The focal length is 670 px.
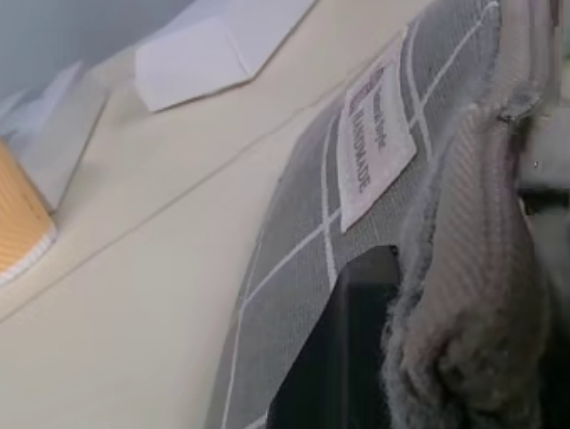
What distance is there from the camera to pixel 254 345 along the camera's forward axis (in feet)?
0.47

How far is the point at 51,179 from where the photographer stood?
381 mm

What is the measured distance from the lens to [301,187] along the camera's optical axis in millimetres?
163

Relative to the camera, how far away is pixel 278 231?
0.529 ft

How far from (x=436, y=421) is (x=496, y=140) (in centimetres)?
2.9

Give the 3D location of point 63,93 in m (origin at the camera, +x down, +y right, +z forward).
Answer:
(-0.079, -0.143, 0.446)

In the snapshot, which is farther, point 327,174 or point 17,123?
point 17,123

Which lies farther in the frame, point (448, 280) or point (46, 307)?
point (46, 307)

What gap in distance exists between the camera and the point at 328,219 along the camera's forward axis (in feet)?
0.47

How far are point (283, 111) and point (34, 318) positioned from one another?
0.15 m

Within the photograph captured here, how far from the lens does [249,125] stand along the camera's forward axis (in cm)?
34.5

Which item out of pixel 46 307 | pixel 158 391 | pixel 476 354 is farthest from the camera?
pixel 46 307

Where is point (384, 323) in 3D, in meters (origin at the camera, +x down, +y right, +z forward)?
(0.011, 0.010, 0.069)

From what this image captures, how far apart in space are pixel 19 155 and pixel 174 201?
11.1 cm

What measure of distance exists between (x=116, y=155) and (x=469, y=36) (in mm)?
301

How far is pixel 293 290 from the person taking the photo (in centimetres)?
14.0

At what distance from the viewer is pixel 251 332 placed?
14.7 centimetres

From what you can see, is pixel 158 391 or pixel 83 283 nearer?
pixel 158 391

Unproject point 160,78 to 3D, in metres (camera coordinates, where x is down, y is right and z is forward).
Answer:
(-0.083, -0.075, 0.416)

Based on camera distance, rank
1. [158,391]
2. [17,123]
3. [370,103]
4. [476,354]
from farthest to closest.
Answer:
1. [17,123]
2. [158,391]
3. [370,103]
4. [476,354]

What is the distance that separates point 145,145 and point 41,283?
11.5 centimetres

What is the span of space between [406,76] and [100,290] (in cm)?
17.3

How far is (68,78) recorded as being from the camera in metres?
0.48
